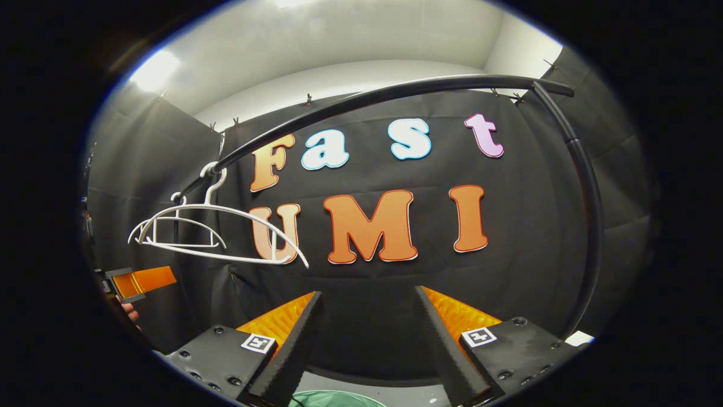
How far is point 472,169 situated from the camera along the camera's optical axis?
2.456ft

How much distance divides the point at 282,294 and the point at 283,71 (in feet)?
7.781

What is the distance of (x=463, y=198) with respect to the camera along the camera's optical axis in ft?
2.415

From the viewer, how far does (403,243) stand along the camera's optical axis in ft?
2.447

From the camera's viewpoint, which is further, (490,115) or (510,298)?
(490,115)

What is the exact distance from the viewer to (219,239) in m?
0.716

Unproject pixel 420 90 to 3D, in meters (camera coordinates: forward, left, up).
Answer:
(0.158, -0.059, 0.130)

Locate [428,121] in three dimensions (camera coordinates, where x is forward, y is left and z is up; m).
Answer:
(0.817, -0.323, 0.454)

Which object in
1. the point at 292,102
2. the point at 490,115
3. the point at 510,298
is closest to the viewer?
the point at 510,298

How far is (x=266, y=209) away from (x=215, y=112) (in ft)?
6.484

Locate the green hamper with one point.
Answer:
(331, 405)

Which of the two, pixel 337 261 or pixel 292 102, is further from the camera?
pixel 292 102

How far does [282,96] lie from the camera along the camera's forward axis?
4.762 ft

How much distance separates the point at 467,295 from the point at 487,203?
47.0 cm

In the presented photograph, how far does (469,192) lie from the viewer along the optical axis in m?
0.736

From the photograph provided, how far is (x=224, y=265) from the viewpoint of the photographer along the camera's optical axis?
33.31 inches

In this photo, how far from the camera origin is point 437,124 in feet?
2.648

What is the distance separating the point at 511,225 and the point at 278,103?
6.539 feet
